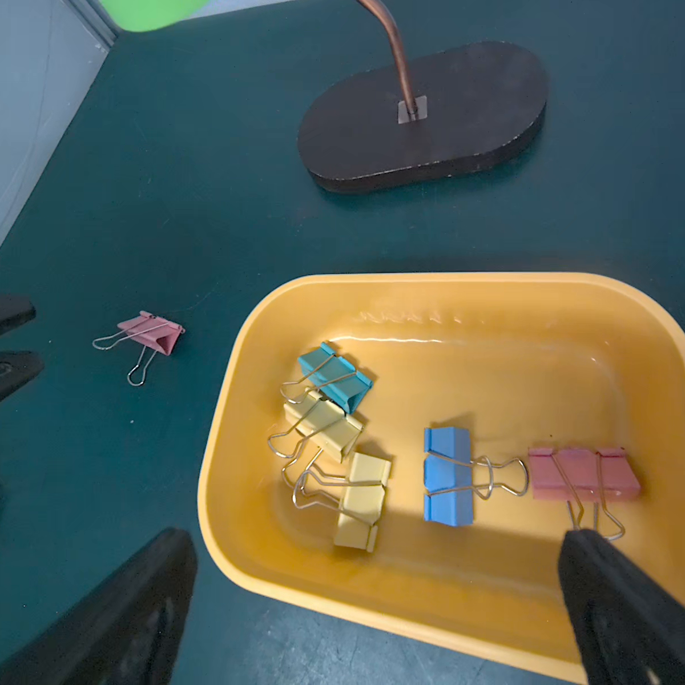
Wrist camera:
Which side of the small pink clip seen at (150, 329), right or left as the camera sees it, would you poke so that it slides closer to the blue clip seen at (329, 372)?
[A] left
[B] right
Answer: [A] left
Which side of the blue clip seen at (329, 372) is the small pink clip seen at (150, 329) on, right or left?
[A] right
[B] left
Answer: [B] left
